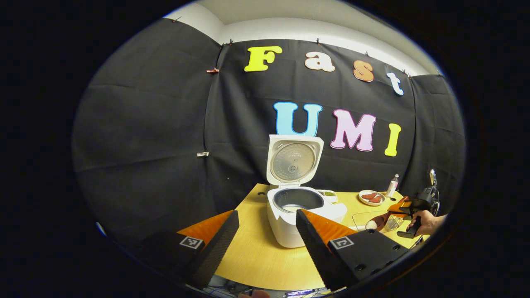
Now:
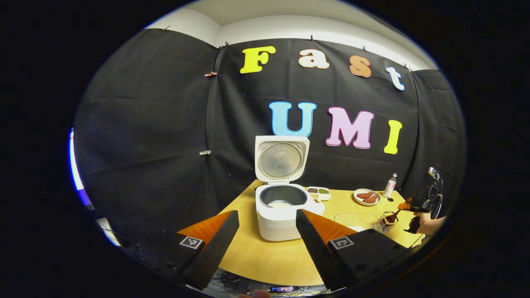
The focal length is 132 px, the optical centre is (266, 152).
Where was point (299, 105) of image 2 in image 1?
[305, 106]
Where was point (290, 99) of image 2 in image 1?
[296, 100]
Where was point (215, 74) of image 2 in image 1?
[217, 71]
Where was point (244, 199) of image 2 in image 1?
[249, 205]
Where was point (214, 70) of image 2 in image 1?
[217, 67]
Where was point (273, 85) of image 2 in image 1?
[279, 85]
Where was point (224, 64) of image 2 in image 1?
[227, 61]
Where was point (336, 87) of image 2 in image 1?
[340, 90]
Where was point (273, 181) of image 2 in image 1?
[283, 185]
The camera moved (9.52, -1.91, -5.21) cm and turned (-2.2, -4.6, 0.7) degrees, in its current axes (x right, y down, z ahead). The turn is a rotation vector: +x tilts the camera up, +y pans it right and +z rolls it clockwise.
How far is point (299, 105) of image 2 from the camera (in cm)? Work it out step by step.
In image 1: (305, 106)
Lens distortion: too large to triangulate
Depth by eye ≈ 83.7 cm
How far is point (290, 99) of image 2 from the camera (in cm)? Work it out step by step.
In image 1: (296, 100)
Lens distortion: too large to triangulate
Depth by eye ≈ 84.3 cm
